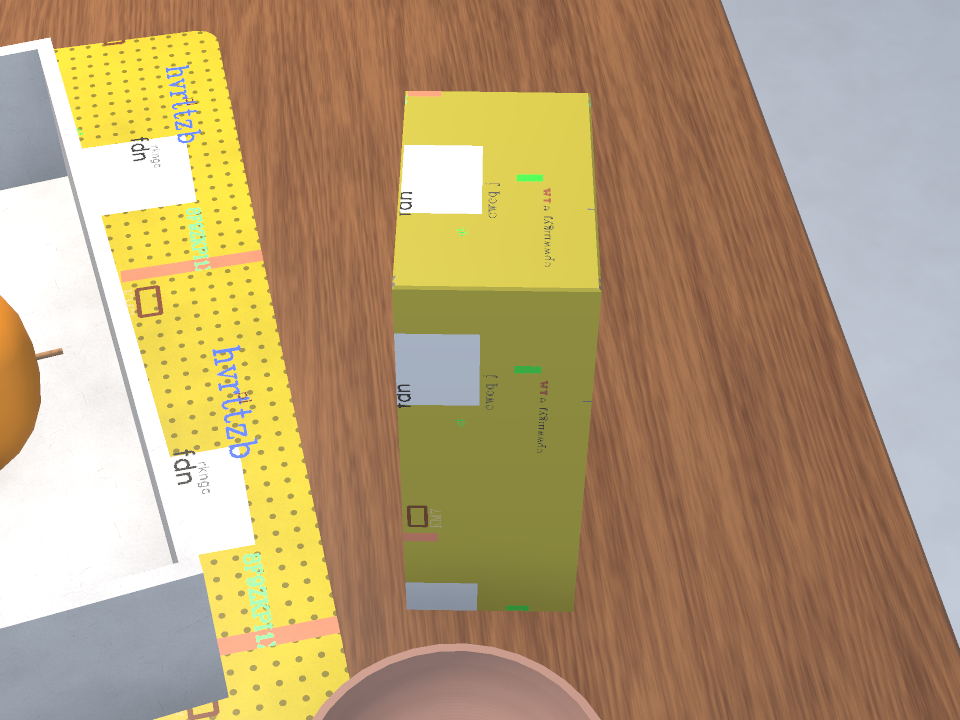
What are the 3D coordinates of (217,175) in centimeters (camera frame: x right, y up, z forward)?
(-12.3, 8.7, 74.9)

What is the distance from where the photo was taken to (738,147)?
76.7cm

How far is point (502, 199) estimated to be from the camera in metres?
0.49

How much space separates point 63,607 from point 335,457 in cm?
16.1

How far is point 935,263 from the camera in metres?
1.71

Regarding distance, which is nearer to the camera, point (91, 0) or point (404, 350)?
point (404, 350)

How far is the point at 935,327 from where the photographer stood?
5.392 ft

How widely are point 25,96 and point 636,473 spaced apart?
1.041 feet

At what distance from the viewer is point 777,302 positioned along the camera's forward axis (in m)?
0.70

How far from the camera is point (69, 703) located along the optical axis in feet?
1.74

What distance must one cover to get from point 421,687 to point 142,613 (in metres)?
0.10

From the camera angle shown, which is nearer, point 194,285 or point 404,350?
point 404,350

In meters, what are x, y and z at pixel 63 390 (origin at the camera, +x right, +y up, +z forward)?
(-0.170, -0.012, 0.653)

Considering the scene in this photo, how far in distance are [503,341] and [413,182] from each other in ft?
0.19

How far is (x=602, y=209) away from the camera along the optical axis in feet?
2.42

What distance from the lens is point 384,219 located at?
0.73m

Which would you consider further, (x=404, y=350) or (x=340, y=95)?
(x=340, y=95)

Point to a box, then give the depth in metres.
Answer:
[495, 345], 0.481 metres
